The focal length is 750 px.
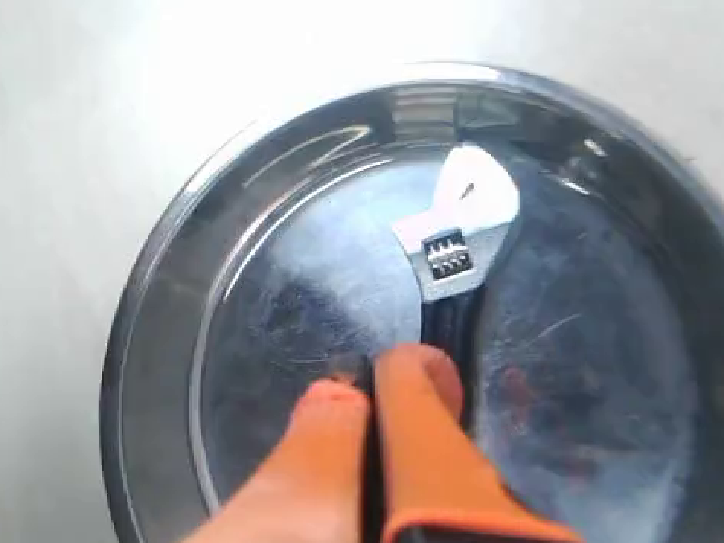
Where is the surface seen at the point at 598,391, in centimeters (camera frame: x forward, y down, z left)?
(27.0, 4.2, -8.4)

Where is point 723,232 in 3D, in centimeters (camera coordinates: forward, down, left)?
(24.4, -1.3, -11.8)

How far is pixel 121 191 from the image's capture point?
0.335 meters

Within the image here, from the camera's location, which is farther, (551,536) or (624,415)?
(624,415)

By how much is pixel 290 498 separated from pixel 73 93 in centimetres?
31.7

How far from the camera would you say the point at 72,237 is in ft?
1.110

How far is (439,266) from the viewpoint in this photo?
0.287 metres

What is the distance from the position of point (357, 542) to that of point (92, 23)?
338 mm

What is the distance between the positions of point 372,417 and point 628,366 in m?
0.195

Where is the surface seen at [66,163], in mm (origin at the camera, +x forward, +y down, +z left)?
(344, -49, 135)

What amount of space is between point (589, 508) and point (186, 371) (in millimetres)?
158

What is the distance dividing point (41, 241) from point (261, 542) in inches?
12.04

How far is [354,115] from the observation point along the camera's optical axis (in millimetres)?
280

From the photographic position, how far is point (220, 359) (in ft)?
1.010

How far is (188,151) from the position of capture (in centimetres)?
32.9

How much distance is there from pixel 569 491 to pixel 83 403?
0.652 feet

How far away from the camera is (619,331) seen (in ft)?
0.887

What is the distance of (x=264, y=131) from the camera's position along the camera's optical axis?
0.279 metres

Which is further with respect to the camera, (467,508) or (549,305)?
(549,305)

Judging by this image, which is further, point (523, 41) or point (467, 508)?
point (523, 41)

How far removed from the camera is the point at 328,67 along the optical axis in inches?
12.47
